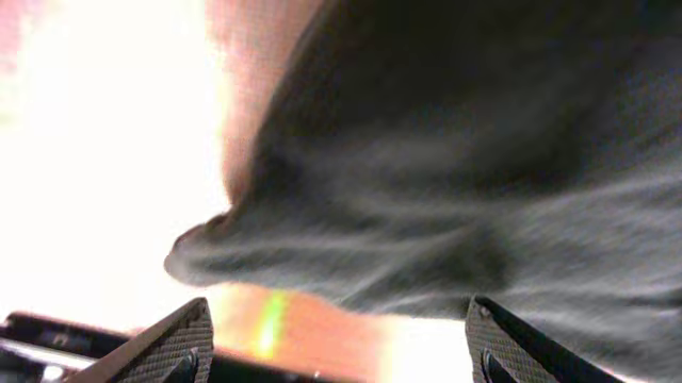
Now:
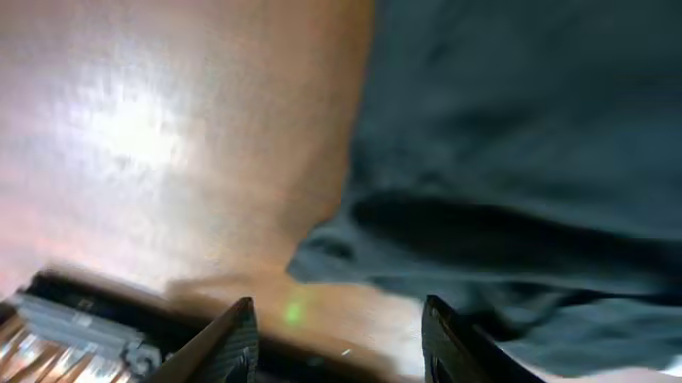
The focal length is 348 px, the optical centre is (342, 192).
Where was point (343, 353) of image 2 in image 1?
[315, 375]
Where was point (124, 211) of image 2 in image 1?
[44, 284]
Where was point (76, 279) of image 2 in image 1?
[46, 320]
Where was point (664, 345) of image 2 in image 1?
out of view
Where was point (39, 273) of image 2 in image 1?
[14, 316]
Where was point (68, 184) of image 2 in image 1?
out of view
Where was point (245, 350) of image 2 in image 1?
on the gripper
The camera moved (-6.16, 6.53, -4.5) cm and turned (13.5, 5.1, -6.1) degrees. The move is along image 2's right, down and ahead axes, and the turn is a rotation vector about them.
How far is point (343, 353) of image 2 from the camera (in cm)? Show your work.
Match in image 1: (315, 375)
Lens distortion: small
Without the rotation = (315, 375) rotated by (-13.5, -5.1, 6.1) degrees = (248, 494)
Shift in y = 494 - 353 = 141 px
Pixels from centre = 494 - 192 = 302 px
Depth = (focal length · move down - pixels from centre · move ahead) / shift = (348 · 6.53 - 302 · (-4.5)) / 141 = (2272.44 - (-1359)) / 141 = 3631.44 / 141 = 25.8 cm
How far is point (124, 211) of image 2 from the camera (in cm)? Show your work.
Match in image 1: (44, 284)
Lens distortion: small
Without the rotation = (44, 284) rotated by (-13.5, -5.1, 6.1) degrees = (-61, 351)
Shift in x = -61 - 124 = -185 px
Pixels from centre = -61 - 342 = -403 px
Depth = (focal length · move right - pixels from centre · move ahead) / shift = (348 · (-6.16) - (-403) · (-4.5)) / (-185) = (-2143.68 - 1813.5) / (-185) = -3957.18 / (-185) = 21.4 cm
